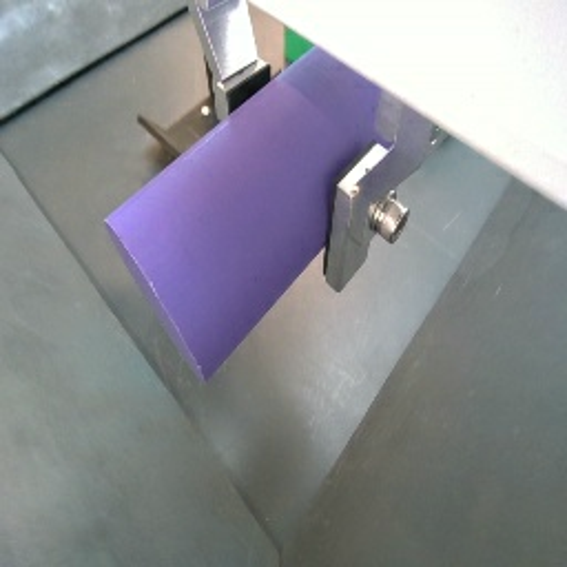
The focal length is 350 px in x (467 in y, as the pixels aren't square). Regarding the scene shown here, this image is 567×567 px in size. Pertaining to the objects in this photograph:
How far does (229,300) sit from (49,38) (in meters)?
0.518

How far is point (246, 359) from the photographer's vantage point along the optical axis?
289 mm

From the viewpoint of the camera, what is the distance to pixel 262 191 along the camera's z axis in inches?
4.10

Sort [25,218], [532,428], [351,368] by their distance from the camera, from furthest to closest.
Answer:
[25,218], [351,368], [532,428]

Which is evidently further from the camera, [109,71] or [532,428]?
[109,71]

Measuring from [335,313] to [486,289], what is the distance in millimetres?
119

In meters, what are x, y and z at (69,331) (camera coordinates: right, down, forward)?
(-0.156, 0.027, 0.258)

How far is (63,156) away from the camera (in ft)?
1.336

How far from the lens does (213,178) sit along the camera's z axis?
0.103 m

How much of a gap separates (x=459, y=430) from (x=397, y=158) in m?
0.147

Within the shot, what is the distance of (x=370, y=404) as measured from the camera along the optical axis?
0.269 metres

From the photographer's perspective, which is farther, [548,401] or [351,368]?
[351,368]

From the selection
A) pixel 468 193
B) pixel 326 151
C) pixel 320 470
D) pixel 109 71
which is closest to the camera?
pixel 326 151

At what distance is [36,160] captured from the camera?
0.406 metres

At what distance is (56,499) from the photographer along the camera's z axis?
0.174 meters

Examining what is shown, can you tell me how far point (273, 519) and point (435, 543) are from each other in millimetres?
111

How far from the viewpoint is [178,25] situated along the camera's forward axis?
0.529m

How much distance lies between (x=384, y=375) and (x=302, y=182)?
20.4cm

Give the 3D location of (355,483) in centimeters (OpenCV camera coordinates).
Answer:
(5.0, 9.6, 21.8)

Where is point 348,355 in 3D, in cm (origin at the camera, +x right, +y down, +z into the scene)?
(6.0, 4.5, 28.8)

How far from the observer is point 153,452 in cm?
22.3

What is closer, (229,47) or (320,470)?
(229,47)

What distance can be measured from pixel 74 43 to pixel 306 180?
50.8cm
